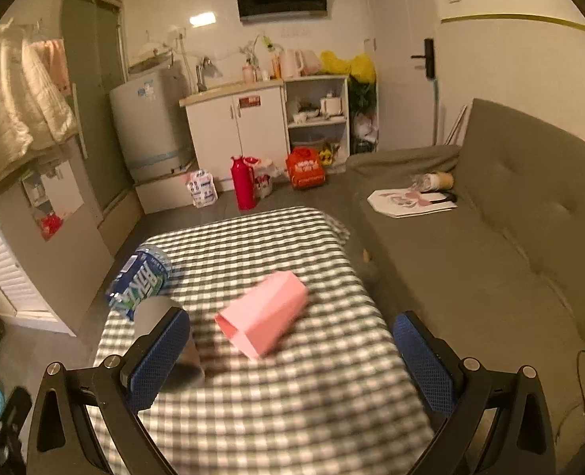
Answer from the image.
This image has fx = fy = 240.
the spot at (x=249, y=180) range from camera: 1.5 metres
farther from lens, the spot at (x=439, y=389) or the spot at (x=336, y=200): the spot at (x=336, y=200)
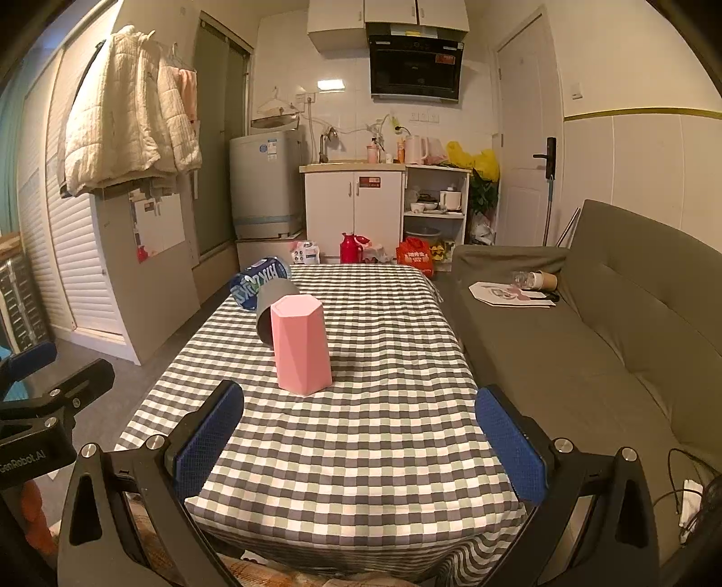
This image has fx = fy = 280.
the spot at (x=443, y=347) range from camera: 0.4 metres
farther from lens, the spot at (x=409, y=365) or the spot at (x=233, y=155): the spot at (x=233, y=155)
